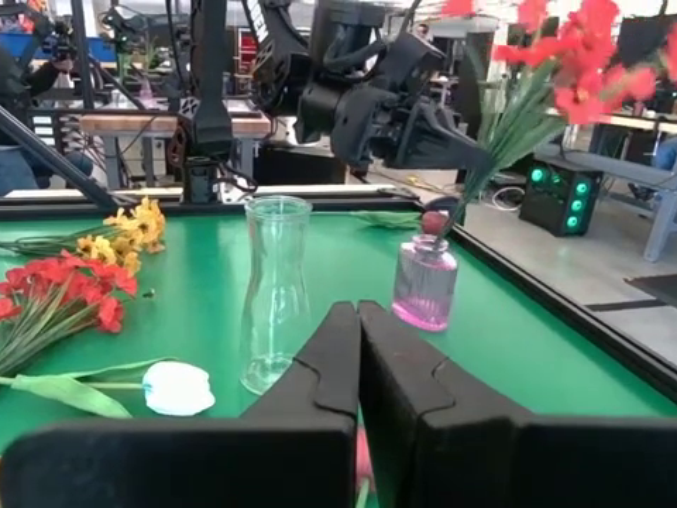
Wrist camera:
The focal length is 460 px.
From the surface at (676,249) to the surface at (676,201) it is 0.52 m.
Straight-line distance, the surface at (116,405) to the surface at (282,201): 0.18 m.
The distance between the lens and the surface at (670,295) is 2.50 m.
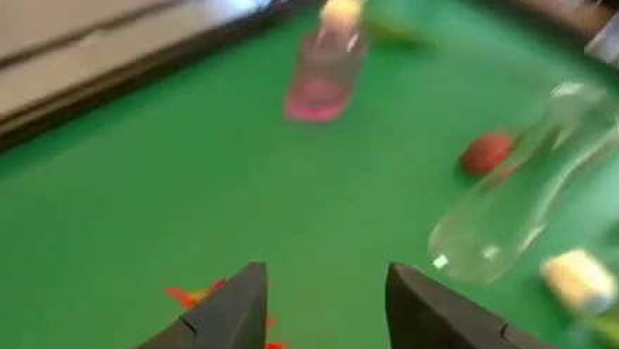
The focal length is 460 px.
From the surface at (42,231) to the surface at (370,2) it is 0.50 m.
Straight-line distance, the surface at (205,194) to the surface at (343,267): 0.12 m.
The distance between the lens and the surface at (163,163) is 0.37 m.
